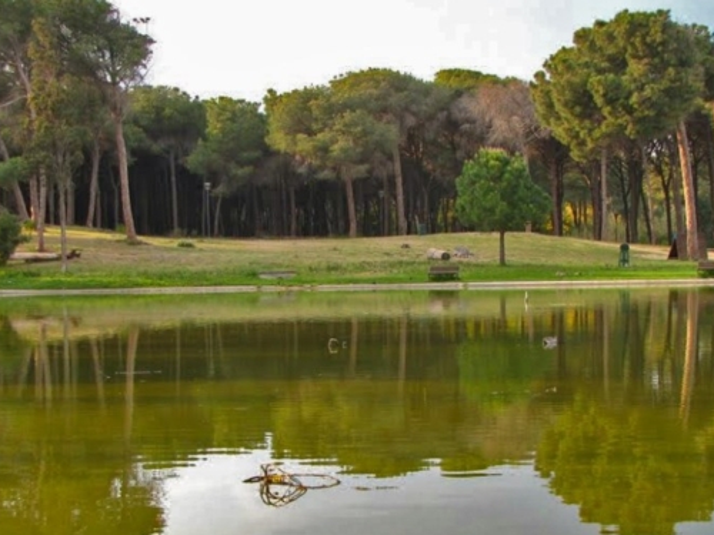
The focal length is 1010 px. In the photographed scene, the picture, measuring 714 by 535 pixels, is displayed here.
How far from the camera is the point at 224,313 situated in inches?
1087

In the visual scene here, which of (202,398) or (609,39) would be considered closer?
(202,398)

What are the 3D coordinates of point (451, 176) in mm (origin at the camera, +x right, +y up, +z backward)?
(6917, 6657, -73064)

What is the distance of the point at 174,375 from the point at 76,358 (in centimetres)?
307

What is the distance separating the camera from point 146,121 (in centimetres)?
7389

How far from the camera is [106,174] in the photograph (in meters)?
80.0

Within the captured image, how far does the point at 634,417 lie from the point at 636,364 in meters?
4.46

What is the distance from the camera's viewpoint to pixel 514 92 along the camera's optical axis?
212 ft

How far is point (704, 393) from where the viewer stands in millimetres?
12698

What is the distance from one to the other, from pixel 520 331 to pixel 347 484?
1282cm

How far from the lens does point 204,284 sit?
39.0 metres

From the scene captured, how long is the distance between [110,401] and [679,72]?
39049mm

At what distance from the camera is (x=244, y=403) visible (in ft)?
42.4

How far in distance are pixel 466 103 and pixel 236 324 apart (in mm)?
46163

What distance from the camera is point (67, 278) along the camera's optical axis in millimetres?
39809

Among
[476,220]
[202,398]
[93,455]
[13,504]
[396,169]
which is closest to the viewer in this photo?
[13,504]

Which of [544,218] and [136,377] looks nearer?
[136,377]

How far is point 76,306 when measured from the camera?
3142 cm

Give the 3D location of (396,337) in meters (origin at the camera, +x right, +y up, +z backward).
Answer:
(0.79, -1.41, -20.30)

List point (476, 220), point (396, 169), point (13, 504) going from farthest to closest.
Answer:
1. point (396, 169)
2. point (476, 220)
3. point (13, 504)

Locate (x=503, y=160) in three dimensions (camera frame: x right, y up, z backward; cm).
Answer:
(670, 491, -4585)

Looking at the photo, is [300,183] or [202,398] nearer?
[202,398]

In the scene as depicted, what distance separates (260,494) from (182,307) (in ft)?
72.4
